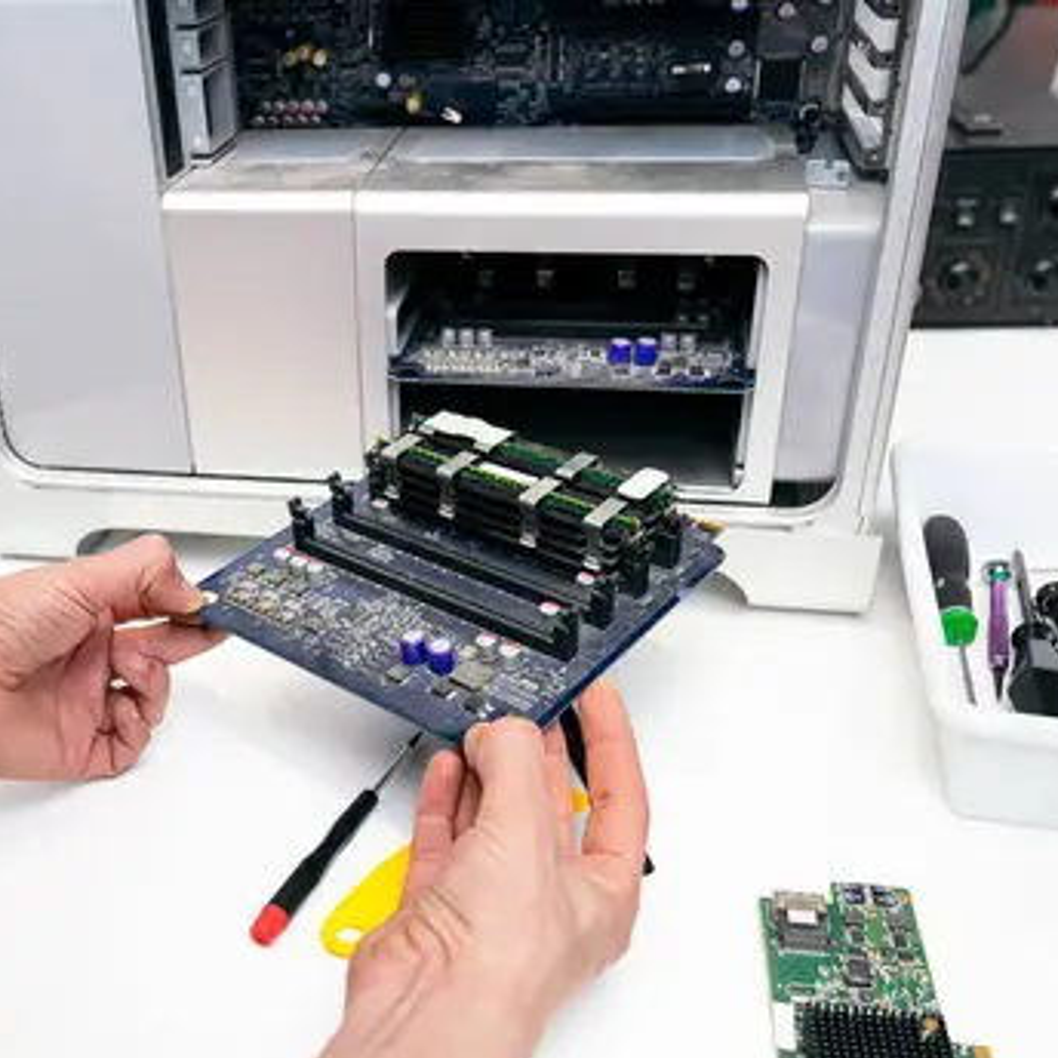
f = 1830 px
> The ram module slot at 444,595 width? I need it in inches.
0.3
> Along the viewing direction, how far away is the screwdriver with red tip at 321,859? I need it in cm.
67.2
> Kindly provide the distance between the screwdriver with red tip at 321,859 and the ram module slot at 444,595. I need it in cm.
11.4
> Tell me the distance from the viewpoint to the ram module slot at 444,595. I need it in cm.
70.9
